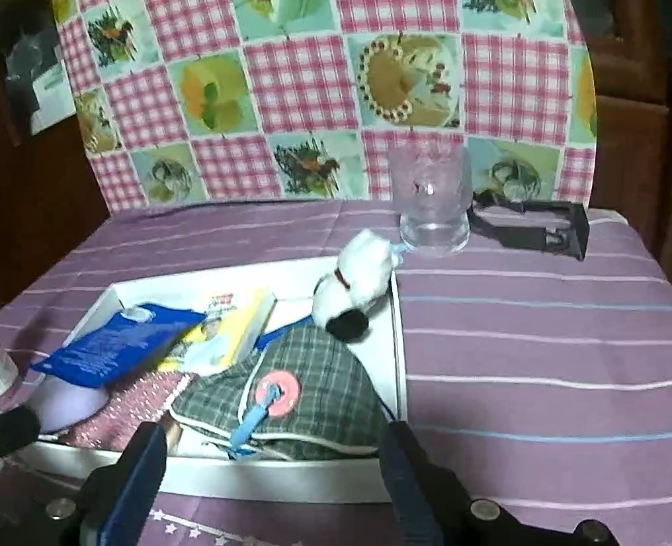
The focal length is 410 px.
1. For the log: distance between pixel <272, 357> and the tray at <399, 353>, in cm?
7.1
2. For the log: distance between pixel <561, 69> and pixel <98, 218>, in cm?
79.9
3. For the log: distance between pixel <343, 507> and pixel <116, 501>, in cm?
15.0
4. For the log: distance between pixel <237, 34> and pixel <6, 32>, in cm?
62.8
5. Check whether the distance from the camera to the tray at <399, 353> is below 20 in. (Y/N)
Y
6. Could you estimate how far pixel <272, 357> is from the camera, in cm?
21.8
